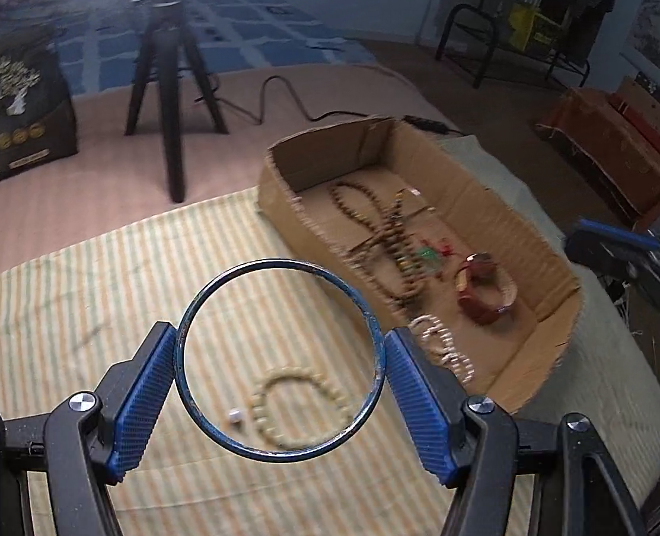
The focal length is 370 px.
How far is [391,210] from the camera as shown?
1.095 ft

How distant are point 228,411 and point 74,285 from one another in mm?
149

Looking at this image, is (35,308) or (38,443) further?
(35,308)

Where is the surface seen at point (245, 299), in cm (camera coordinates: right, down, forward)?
(-6.1, 2.3, 26.1)

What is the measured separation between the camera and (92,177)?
29.6 cm

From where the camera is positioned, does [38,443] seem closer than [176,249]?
Yes

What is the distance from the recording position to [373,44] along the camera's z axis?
165.6 centimetres

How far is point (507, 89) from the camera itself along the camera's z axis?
173.8 cm

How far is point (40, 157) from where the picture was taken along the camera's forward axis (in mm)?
279

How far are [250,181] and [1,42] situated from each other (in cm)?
29.2

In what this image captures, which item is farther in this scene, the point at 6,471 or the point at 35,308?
the point at 35,308

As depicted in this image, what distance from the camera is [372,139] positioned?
0.35 metres

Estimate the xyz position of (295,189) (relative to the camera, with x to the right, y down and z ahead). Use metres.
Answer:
(-0.031, -0.071, 0.324)

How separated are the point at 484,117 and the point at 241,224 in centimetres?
144.4

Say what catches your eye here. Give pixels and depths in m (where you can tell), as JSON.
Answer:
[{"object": "red bangle", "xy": [484, 292]}, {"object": "loose pearl", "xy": [235, 416], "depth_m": 0.207}, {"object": "clothes rack", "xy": [544, 4], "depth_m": 1.535}, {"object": "thin blue bangle", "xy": [369, 330]}, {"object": "cable", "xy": [263, 97]}, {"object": "white bead bracelet", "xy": [446, 345]}]

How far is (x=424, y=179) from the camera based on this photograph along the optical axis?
0.36 m

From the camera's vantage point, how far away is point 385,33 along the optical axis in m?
1.72

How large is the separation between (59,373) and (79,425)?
181 millimetres
